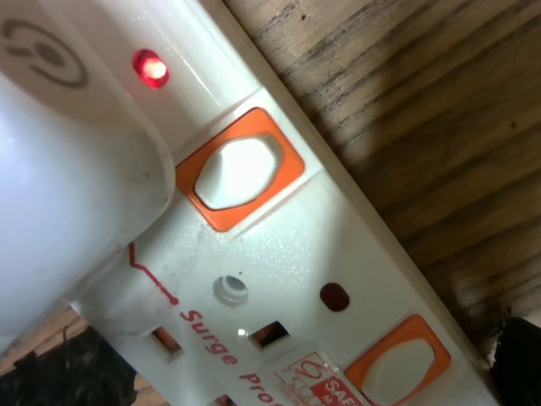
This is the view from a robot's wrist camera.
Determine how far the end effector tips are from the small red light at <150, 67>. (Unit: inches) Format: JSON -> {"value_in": 3}
